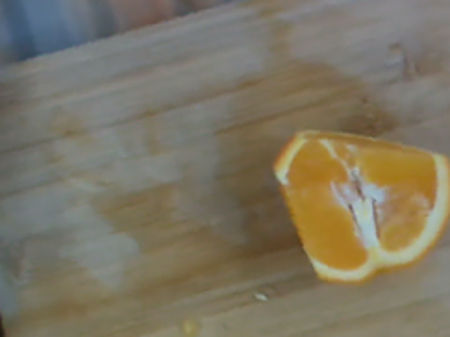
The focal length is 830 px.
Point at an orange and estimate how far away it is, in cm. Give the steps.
Location: (365, 186)
Edges: (363, 137), (363, 280)
Size in pixels = 280 - 137 = 143 px
True size ≈ 6.2 cm
Distance from the camera = focal length · true size / size in pixels = 830 · 6.2 / 143 = 36.0 cm
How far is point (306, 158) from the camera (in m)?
0.344
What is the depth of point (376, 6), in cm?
38.7
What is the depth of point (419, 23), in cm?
38.7
